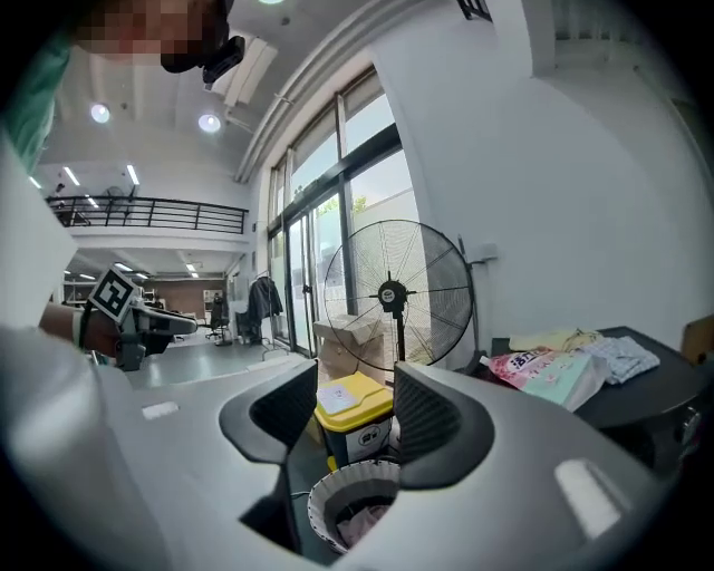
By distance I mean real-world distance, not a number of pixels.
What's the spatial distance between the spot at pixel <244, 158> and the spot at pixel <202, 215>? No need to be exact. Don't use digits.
one hundred eighty-four centimetres
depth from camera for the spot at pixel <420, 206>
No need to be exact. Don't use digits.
one hundred three centimetres
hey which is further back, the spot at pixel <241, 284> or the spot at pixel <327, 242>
the spot at pixel <241, 284>
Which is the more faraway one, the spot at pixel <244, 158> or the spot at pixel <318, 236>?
the spot at pixel <244, 158>
